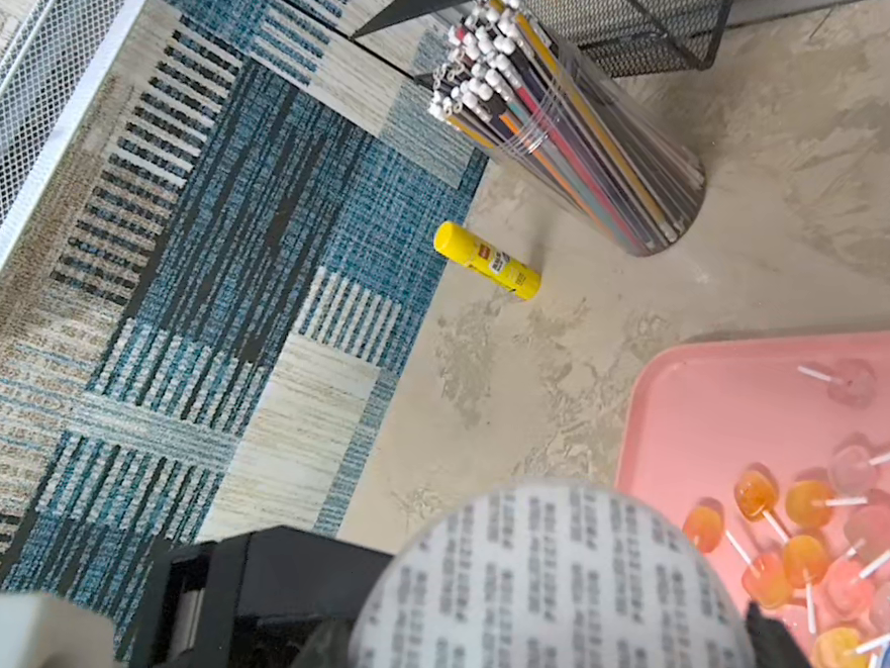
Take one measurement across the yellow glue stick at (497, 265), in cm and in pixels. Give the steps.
Actual span ≈ 10.1 cm
Edge pixels: (436, 232), (539, 288)
Apparent span = √((539 - 436)² + (288 - 232)²) = 117 px
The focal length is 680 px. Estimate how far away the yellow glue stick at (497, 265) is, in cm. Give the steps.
Distance = focal length · actual span / apparent span = 680 · 10.1 / 117 = 58.7 cm
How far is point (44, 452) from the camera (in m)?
0.589
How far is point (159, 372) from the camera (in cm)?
63.5
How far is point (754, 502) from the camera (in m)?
0.364
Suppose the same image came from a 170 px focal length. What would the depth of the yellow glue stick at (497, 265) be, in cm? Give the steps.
Distance = focal length · actual span / apparent span = 170 · 10.1 / 117 = 14.7 cm
